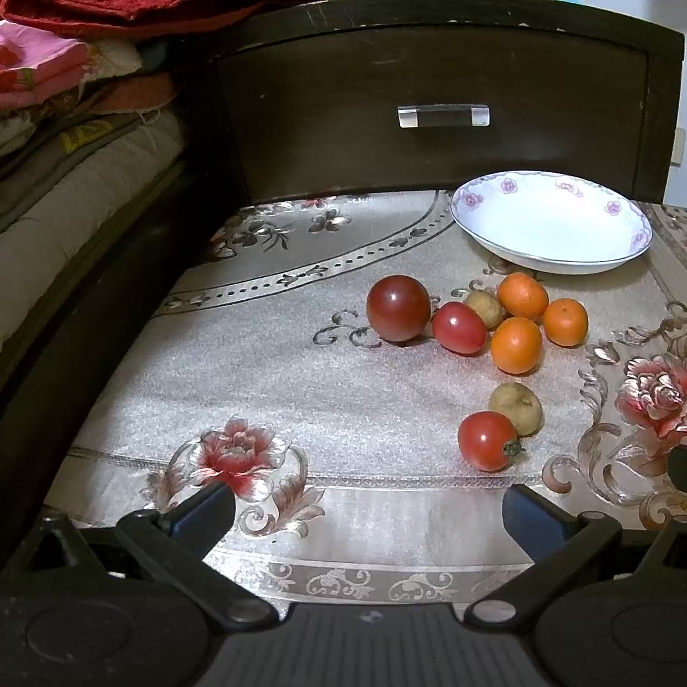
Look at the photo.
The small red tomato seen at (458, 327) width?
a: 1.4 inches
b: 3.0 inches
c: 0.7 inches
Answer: a
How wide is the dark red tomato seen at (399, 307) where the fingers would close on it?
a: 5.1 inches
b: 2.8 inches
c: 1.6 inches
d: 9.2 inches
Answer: c
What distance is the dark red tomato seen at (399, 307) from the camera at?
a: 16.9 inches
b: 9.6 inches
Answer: b
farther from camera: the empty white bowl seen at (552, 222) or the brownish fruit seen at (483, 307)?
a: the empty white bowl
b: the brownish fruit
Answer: a
